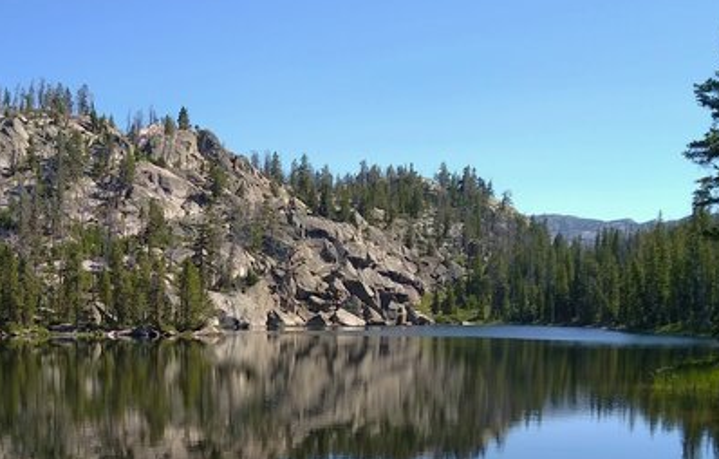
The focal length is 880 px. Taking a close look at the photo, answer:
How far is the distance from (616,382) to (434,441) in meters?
24.7

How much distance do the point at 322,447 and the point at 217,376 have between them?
30453 millimetres

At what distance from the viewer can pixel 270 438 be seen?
35.7 meters

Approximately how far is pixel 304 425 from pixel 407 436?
18.9ft

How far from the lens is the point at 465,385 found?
56991mm

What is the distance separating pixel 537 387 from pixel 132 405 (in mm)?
24654

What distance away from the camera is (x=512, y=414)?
42787 mm

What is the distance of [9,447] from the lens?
30632 mm

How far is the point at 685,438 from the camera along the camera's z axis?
33.4 metres

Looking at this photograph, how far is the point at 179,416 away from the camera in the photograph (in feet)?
135

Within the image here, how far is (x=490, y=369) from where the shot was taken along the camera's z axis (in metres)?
69.0

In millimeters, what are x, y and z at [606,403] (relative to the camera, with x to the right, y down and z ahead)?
(12024, 8759, 45524)

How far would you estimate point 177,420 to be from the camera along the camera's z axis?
131ft

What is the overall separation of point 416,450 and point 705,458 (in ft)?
30.9

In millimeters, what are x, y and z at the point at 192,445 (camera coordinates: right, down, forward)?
(-6458, 8381, 33154)

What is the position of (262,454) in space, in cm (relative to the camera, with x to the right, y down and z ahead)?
(-356, 833, 3194)

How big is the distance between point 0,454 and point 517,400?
28.6 m

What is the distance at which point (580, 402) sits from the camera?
4689cm
